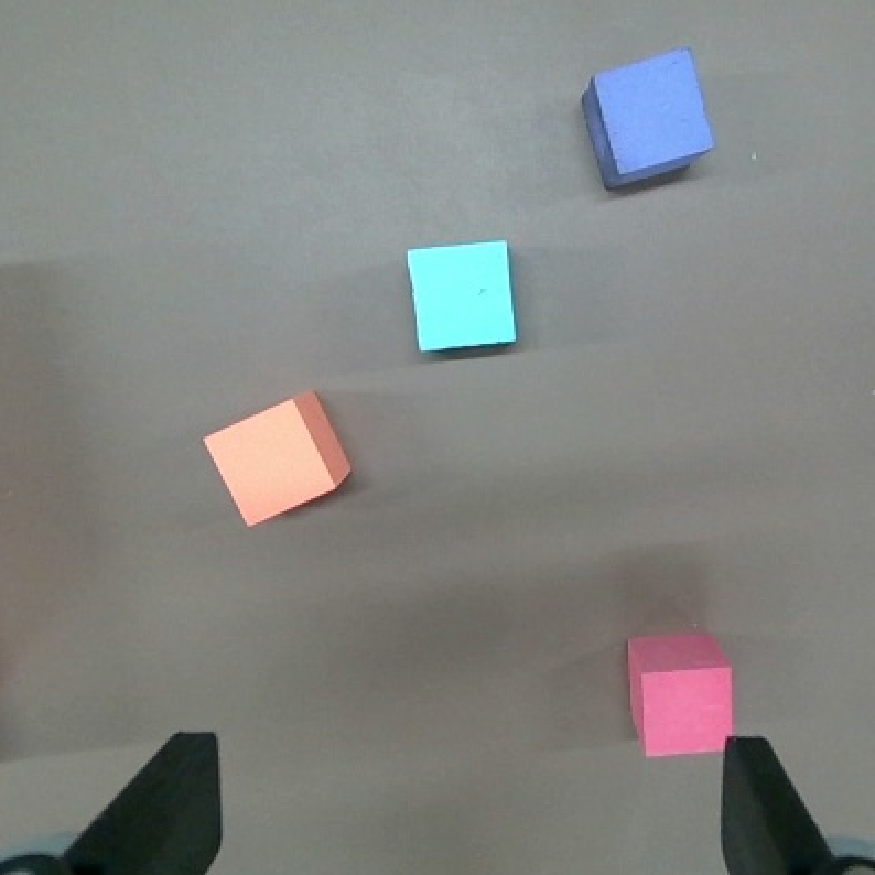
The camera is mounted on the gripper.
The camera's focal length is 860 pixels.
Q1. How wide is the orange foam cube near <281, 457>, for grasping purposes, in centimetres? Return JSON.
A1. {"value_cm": 7.5}

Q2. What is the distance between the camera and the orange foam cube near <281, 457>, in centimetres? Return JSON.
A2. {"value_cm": 51.0}

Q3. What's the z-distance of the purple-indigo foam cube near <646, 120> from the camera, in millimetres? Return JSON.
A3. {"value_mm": 490}

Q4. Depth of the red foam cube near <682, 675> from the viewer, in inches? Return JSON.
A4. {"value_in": 21.4}

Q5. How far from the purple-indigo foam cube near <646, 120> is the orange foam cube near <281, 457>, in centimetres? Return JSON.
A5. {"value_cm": 29.1}

